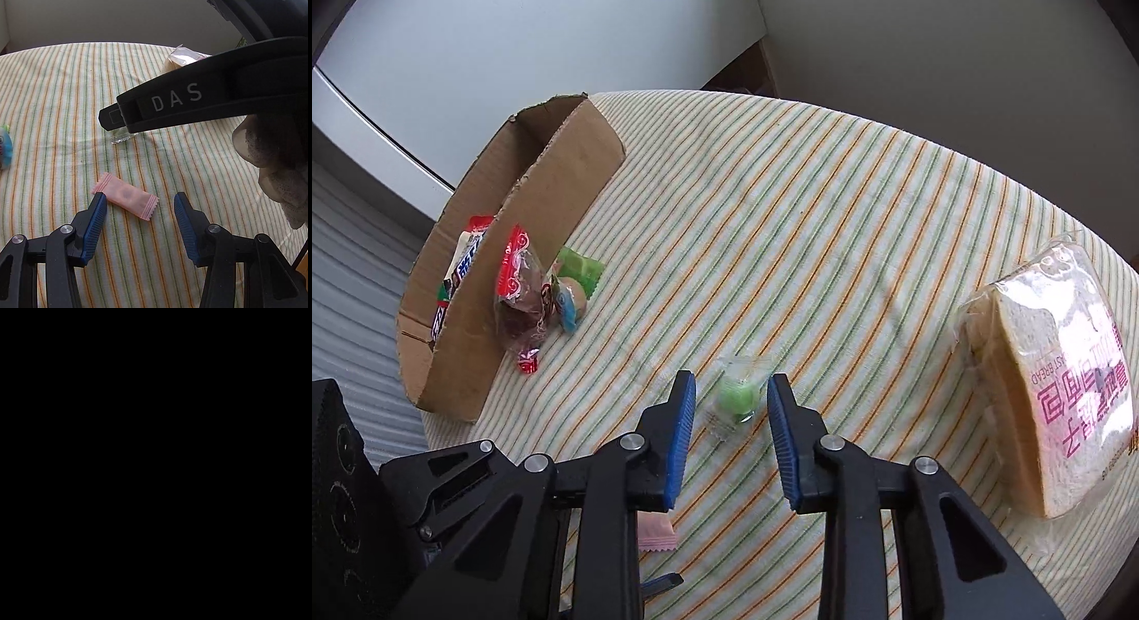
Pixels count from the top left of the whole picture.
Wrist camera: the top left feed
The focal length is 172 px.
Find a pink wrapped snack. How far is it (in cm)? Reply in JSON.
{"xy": [126, 196], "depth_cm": 11.6}
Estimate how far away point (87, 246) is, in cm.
6.9
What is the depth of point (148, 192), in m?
0.123
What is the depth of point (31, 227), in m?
0.091
